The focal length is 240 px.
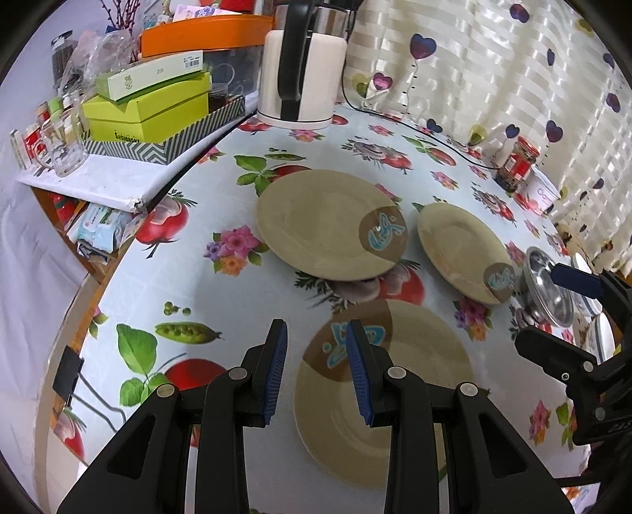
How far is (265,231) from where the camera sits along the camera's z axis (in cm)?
20.2

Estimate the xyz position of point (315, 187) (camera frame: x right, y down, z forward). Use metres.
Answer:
(0.001, -0.085, 0.255)

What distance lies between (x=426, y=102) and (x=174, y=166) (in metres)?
0.547

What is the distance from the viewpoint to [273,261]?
209 millimetres

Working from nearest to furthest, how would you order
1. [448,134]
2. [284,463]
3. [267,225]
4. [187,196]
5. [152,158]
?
[284,463] < [267,225] < [187,196] < [152,158] < [448,134]

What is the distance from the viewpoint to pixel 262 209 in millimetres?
217

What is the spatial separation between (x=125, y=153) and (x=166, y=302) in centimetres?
28.8

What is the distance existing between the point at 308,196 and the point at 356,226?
5.9cm

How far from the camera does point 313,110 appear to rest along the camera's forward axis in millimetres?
345

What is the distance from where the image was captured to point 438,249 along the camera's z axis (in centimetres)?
23.7

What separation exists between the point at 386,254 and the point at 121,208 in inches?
12.60

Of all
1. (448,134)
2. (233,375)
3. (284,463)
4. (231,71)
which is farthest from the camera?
(448,134)

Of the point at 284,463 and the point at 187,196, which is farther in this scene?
the point at 187,196

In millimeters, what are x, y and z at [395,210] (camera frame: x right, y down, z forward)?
(87, -59, 247)

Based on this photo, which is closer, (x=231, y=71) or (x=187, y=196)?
(x=187, y=196)

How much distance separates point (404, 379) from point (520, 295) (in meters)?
0.290

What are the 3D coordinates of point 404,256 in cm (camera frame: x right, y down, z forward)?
(9.2, -1.0, 23.6)

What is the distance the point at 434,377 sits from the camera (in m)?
0.163

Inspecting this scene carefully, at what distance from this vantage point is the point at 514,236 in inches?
12.19

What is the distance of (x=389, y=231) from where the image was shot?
23.1 cm

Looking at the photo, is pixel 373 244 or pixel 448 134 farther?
pixel 448 134

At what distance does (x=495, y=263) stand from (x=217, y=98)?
0.518 metres

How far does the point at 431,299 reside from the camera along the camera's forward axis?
0.211m
